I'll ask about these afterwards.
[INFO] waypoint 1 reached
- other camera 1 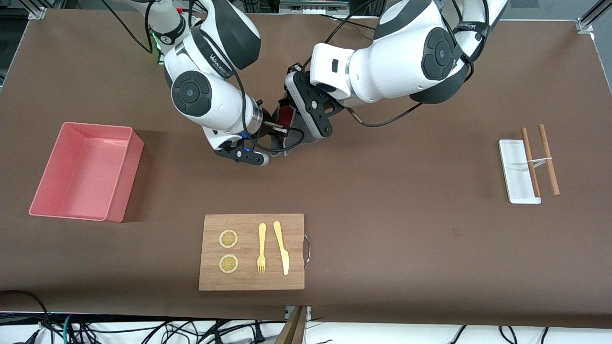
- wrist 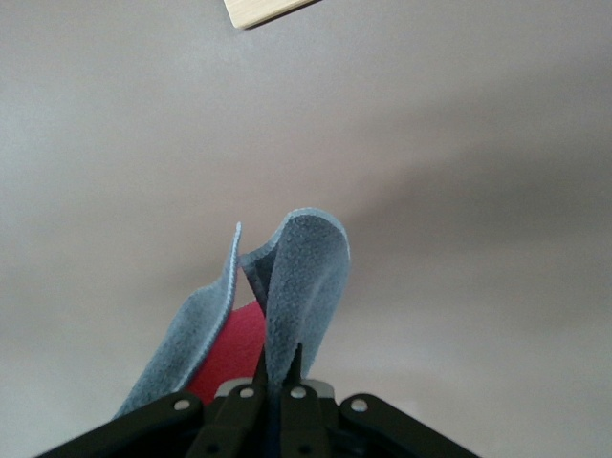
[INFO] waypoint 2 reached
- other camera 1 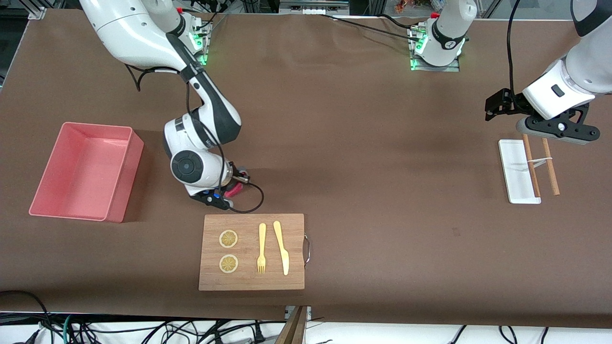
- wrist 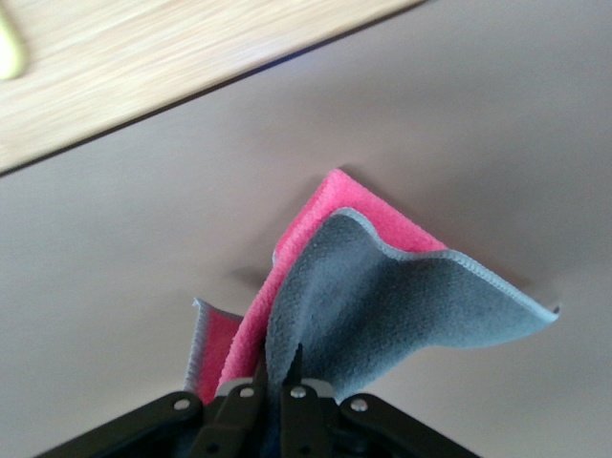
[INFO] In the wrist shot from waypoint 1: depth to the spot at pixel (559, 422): 19.9 inches
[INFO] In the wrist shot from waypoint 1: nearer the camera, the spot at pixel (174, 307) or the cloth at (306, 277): the cloth at (306, 277)
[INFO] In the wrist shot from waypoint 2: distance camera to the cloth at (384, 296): 7.4 inches
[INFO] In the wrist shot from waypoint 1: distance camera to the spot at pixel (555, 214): 15.2 inches
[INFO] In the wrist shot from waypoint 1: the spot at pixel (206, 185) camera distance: 17.6 inches
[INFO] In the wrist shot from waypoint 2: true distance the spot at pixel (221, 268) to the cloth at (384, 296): 3.7 inches
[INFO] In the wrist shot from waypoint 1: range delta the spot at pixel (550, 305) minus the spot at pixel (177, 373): 10.7 inches
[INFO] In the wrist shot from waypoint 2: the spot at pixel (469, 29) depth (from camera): 6.8 inches
